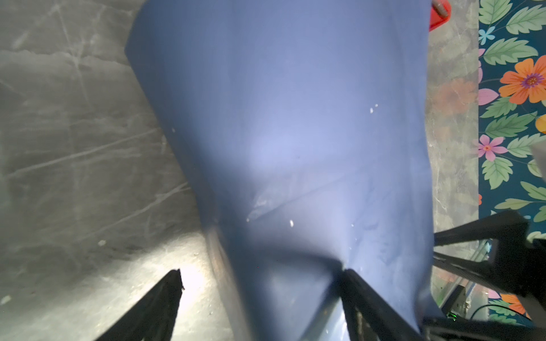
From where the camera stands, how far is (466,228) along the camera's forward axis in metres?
0.169

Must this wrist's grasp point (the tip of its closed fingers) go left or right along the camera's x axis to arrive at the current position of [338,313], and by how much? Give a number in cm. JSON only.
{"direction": "right", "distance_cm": 3.6}

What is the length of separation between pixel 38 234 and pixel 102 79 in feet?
0.259

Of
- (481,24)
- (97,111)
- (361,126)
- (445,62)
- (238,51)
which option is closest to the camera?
(238,51)

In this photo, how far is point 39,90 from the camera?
0.298 feet

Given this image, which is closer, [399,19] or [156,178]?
[399,19]

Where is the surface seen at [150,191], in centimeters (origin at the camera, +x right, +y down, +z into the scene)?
(-6.7, 1.1, 11.6)

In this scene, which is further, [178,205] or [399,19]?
[178,205]

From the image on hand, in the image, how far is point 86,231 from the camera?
0.102 metres

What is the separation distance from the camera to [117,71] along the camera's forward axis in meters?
0.105

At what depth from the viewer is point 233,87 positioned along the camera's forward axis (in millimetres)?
52

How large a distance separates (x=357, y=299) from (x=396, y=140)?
7.3cm

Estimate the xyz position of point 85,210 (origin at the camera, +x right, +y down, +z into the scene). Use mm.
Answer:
(-93, 19, 101)

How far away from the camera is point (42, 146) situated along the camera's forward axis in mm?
92

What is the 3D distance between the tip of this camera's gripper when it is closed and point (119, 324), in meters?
0.056

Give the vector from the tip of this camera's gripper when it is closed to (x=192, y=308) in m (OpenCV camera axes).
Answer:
(-0.047, 0.037, 0.038)

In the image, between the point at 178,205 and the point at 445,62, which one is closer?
the point at 178,205

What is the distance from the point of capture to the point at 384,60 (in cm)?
8.1

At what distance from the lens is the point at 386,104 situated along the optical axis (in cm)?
8.7

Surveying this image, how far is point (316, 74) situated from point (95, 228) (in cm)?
12.9

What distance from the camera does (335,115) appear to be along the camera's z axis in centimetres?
6.8

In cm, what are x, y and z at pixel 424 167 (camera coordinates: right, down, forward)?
(10.0, -0.2, 11.7)

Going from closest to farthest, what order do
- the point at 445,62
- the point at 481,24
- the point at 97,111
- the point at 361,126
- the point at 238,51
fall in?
1. the point at 238,51
2. the point at 361,126
3. the point at 97,111
4. the point at 445,62
5. the point at 481,24

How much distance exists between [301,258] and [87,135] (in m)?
0.120

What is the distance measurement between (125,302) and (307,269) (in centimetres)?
11.0

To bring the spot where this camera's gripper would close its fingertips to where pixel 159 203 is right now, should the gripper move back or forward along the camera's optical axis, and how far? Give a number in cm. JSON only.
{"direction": "forward", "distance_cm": 2.5}

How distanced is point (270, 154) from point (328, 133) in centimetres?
2.5
